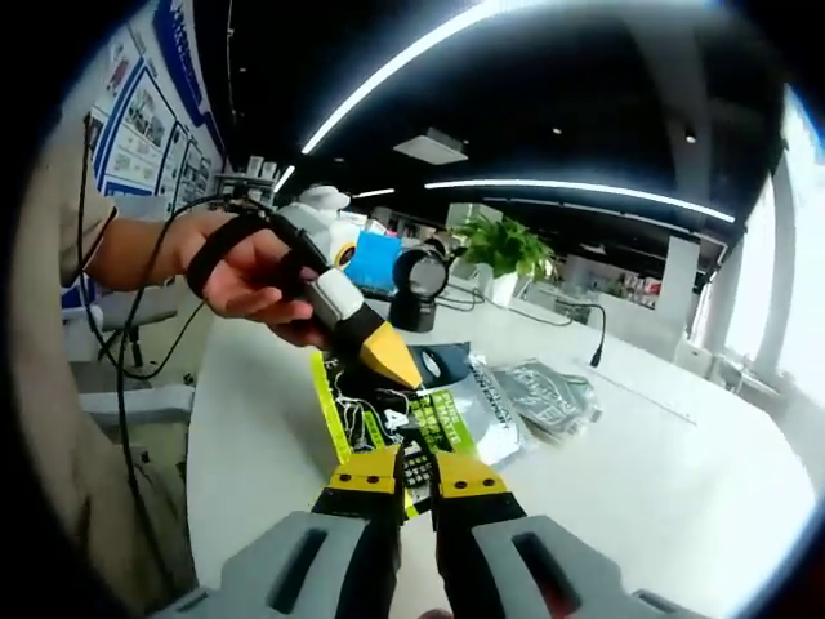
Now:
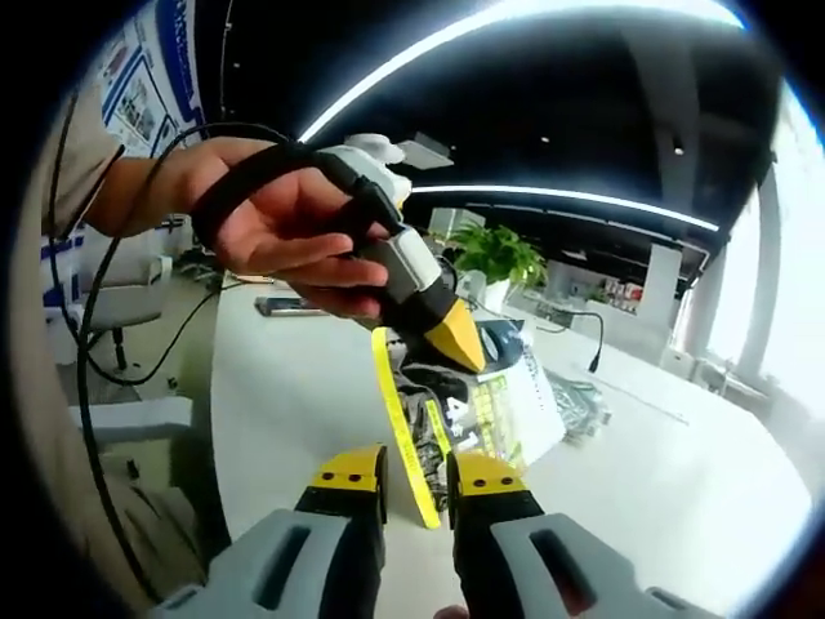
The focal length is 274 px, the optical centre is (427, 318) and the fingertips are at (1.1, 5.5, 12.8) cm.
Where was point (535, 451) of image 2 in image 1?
[496, 455]
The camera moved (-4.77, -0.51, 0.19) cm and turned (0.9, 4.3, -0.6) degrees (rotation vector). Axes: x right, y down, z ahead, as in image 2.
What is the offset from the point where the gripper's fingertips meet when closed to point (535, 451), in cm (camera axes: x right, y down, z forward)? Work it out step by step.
Match in image 1: (496, 455)
Lens distortion: too large to triangulate
Depth by eye ~ 18.2 cm
Right of the camera ~ 8.4 cm
Down from the camera ~ 10.3 cm
Offset = (right, down, depth) - fingertips = (8.4, 10.3, 18.2) - (1.1, 5.5, 12.8) = (7.3, 4.8, 5.4) cm
Is that point where the fingertips would close? no
